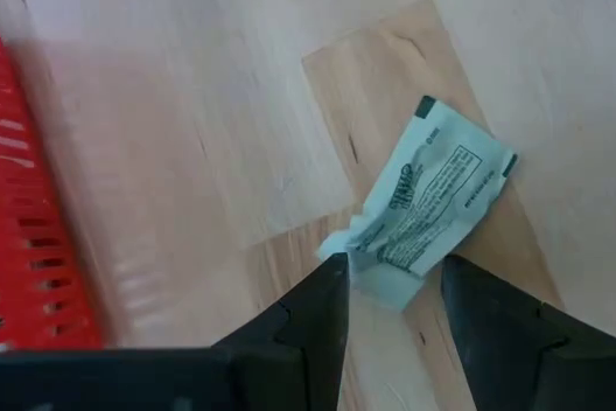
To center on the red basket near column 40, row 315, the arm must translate left.
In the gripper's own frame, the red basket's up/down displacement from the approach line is 13 mm down.
